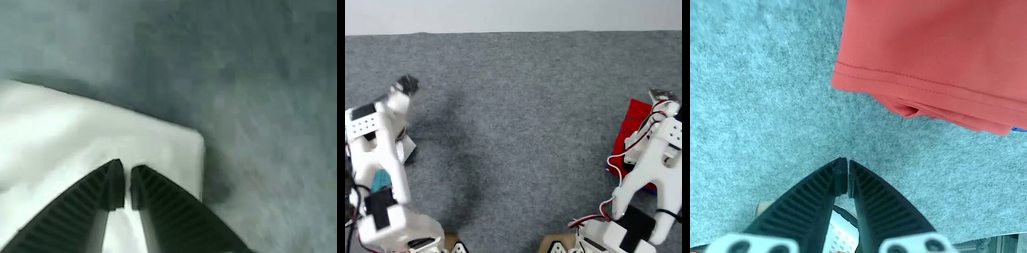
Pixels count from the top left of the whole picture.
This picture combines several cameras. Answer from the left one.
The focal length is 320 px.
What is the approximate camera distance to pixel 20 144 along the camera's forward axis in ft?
0.533

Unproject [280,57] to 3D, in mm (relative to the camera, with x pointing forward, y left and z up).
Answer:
(160, -55, 34)

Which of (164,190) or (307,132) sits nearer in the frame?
(164,190)

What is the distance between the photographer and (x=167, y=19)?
162mm

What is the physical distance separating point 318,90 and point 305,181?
48 millimetres

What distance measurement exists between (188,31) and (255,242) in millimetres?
123

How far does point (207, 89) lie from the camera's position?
0.169m

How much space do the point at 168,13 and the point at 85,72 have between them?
56 mm

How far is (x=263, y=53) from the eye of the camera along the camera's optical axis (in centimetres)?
16.0

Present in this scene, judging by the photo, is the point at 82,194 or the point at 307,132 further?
the point at 307,132

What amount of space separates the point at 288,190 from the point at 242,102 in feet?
0.174

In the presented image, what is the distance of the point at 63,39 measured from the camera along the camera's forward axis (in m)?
0.173

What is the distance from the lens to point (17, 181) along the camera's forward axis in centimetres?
15.9

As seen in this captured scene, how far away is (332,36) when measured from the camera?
0.154 meters

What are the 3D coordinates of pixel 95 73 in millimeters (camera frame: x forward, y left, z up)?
(175, 41, 29)

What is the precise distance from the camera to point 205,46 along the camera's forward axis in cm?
16.3

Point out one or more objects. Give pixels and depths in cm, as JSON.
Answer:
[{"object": "white shirt", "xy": [90, 135], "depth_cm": 16.7}]

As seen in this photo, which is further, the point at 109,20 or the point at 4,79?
the point at 4,79
